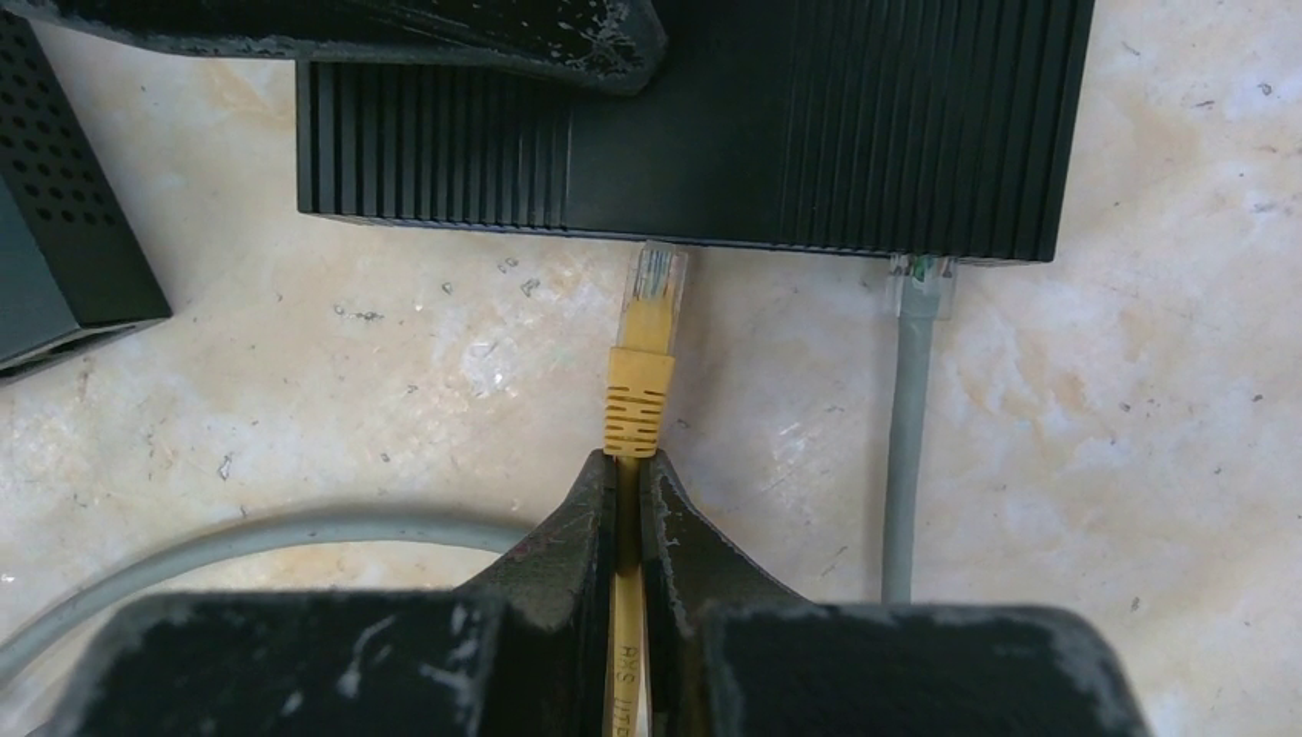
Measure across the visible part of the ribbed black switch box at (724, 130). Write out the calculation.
True span ≈ 13.8 cm
Endpoints: (298, 130), (1072, 130)
Apparent span = 1072 - 298 = 774 px
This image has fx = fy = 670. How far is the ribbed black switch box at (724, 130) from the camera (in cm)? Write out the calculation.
Distance = focal length · true span / apparent span = 670 · 13.8 / 774 = 11.9 cm
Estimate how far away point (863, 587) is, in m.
0.158
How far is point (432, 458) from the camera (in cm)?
15.7
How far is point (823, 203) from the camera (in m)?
0.119
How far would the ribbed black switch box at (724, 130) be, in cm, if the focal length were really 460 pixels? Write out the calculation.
Distance = focal length · true span / apparent span = 460 · 13.8 / 774 = 8.2 cm
